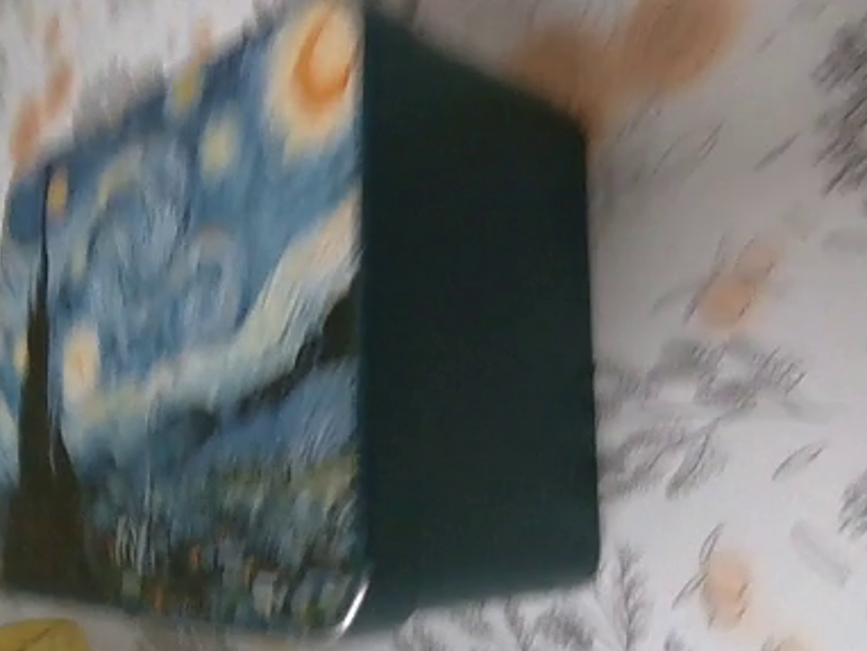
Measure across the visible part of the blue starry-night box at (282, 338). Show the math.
True span ≈ 12.4 cm
Endpoints: (272, 23), (292, 630)
Span in pixels = sqrt((292 - 272)^2 + (630 - 23)^2) = 607 px
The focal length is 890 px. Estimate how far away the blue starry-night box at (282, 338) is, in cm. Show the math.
Depth = focal length * true span / span in pixels = 890 * 12.4 / 607 = 18.2 cm
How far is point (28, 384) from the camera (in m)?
0.249
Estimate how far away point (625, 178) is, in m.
0.218
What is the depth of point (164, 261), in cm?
20.7
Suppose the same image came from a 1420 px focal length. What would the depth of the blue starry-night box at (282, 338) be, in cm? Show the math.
Depth = focal length * true span / span in pixels = 1420 * 12.4 / 607 = 29.0 cm
